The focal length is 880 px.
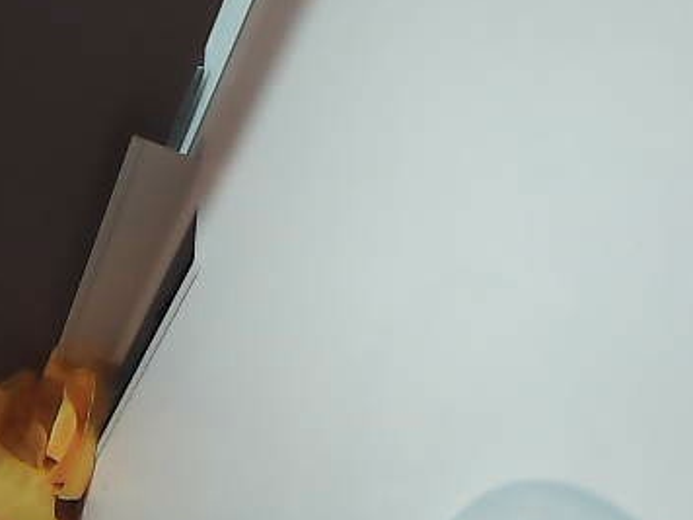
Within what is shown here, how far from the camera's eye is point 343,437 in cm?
32.3

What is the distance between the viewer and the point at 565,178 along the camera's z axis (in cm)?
22.2

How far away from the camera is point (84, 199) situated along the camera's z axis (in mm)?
757

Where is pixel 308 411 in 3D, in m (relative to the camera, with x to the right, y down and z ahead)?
(-0.015, 0.062, 0.361)

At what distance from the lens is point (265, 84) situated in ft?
1.748

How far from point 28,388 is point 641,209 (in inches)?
34.63

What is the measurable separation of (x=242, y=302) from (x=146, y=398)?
0.247 m

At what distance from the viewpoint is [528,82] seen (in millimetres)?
249

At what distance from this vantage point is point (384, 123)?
0.346 meters

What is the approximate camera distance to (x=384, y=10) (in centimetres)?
36.9

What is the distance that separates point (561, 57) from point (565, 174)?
0.114 ft

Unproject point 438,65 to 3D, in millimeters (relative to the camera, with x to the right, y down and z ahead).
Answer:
(32, -68, 307)

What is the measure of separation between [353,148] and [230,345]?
0.171m

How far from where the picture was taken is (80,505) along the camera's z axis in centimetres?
91.9

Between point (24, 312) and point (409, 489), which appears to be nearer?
point (409, 489)

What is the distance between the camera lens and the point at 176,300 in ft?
2.163

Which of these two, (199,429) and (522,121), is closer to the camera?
(522,121)

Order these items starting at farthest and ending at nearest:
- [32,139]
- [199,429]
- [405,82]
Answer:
[32,139], [199,429], [405,82]

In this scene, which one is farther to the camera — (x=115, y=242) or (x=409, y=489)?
(x=115, y=242)

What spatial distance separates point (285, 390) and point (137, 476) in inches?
12.77

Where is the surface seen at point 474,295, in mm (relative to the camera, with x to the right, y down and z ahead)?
(37, 10, 255)

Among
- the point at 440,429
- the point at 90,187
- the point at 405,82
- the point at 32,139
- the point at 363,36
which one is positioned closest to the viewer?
the point at 440,429

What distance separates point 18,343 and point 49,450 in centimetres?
12.4
